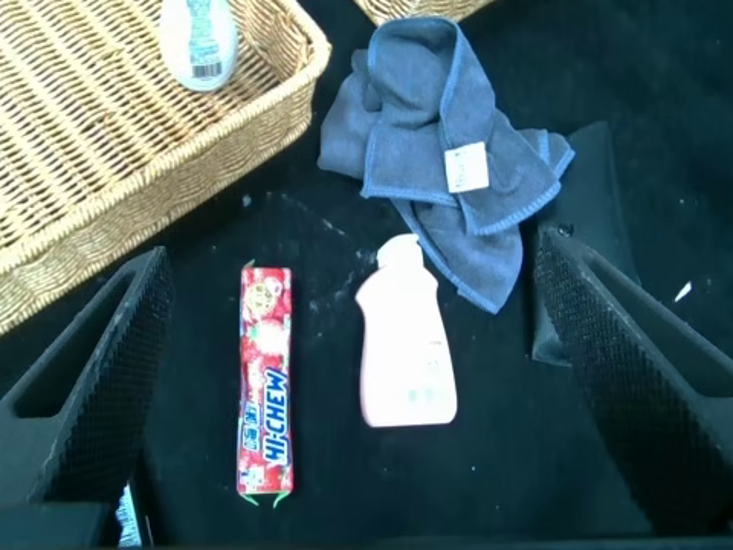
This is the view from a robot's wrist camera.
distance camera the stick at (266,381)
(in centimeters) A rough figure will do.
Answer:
~27 cm
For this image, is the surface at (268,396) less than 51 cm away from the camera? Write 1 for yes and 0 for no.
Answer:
1
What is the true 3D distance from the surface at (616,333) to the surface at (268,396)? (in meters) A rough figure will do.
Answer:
~0.21 m
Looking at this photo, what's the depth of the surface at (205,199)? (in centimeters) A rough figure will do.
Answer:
~31 cm
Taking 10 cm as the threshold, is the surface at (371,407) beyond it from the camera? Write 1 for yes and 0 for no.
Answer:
1
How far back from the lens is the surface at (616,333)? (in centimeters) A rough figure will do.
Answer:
~9 cm
